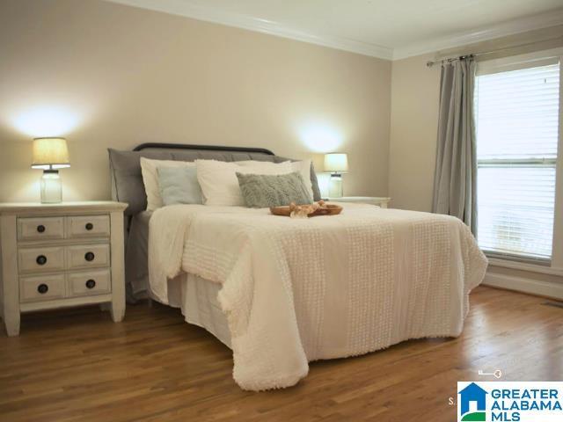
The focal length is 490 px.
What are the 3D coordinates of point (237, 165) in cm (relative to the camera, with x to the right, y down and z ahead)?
(-34, -35, 382)

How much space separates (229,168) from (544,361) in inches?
93.4

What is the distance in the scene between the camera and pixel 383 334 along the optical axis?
2689mm

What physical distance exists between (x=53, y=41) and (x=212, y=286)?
2182 mm

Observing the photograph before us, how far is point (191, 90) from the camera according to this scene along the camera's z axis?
4.16 meters

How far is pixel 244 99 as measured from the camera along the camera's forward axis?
4.47m

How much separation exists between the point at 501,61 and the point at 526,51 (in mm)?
218

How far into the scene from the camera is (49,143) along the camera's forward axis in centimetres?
328

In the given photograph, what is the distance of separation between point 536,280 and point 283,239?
2949 mm

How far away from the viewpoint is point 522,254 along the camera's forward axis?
438cm

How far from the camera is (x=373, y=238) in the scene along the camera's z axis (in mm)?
2605

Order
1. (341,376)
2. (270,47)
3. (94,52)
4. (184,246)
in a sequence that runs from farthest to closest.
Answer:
(270,47) > (94,52) > (184,246) > (341,376)

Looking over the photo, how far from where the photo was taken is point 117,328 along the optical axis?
314 centimetres

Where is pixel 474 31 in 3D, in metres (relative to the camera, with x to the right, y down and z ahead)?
(1.80, -1.68, 4.62)

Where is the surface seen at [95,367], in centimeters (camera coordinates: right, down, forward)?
(-93, 79, 247)

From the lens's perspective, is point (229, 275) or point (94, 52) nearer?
point (229, 275)

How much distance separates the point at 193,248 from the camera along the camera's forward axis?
2.79 m

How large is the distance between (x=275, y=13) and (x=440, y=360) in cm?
310

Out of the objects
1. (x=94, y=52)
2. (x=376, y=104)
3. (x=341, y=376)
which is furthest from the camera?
(x=376, y=104)

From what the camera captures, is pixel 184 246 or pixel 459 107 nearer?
pixel 184 246

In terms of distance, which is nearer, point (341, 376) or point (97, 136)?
point (341, 376)

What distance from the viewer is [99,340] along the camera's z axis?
2902mm

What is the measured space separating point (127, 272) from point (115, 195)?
0.59 meters
